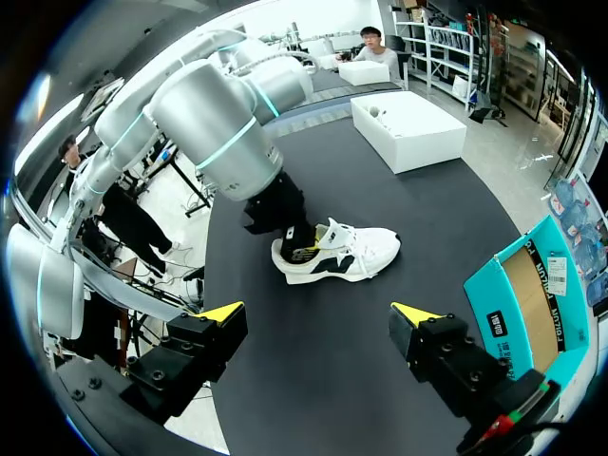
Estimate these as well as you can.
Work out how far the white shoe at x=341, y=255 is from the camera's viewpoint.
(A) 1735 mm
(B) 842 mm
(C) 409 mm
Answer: C
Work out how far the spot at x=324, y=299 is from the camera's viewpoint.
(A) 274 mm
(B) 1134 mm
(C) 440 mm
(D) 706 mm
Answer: C
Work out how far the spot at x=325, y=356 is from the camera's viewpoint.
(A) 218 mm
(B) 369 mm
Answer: B
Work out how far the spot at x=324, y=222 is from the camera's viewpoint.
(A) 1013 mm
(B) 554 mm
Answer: B
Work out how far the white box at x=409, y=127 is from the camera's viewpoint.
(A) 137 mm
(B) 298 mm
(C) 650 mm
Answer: C
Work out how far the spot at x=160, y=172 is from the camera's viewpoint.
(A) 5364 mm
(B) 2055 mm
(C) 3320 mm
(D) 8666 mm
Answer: C
